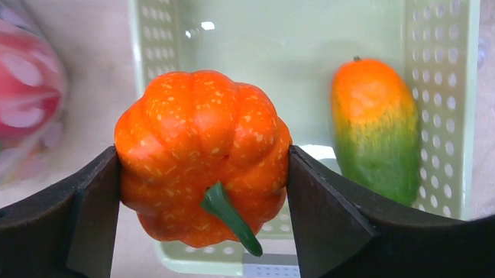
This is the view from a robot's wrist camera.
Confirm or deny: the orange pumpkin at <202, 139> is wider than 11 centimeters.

No

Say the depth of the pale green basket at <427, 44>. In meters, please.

0.233 meters

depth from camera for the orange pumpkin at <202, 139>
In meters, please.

0.120 meters

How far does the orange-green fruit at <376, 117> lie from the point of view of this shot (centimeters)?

23.0 centimeters

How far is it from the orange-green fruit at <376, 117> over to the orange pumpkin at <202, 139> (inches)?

6.4 inches

